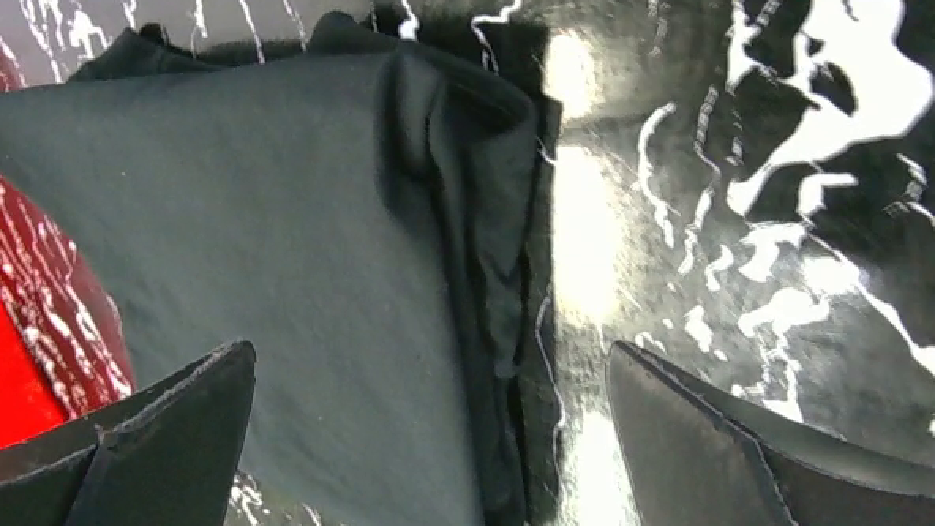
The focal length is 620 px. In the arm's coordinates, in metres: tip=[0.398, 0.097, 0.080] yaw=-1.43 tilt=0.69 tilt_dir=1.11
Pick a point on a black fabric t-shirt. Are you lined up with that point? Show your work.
Black fabric t-shirt: at (319, 204)
Where the gripper would land if it went straight down: (553, 245)
Gap right in the image ~ -0.065 m
Gap up in the image ~ 0.013 m
Image right, in the arm's axes = (cos(yaw), sin(yaw)) = (cos(-1.43), sin(-1.43)) = (0.140, -0.990)
Image up, in the arm's axes = (-sin(yaw), cos(yaw)) = (0.990, 0.140)
Move = gap right * image right + gap up * image up = -0.065 * (0.140, -0.990) + 0.013 * (0.990, 0.140) = (0.004, 0.066) m
Target = tip + move = (0.398, 0.097) + (0.004, 0.066) = (0.402, 0.163) m
Length of the move = sqrt(0.004**2 + 0.066**2) = 0.066 m
Lined up (within 0.02 m)? 0.066 >= 0.02, so no
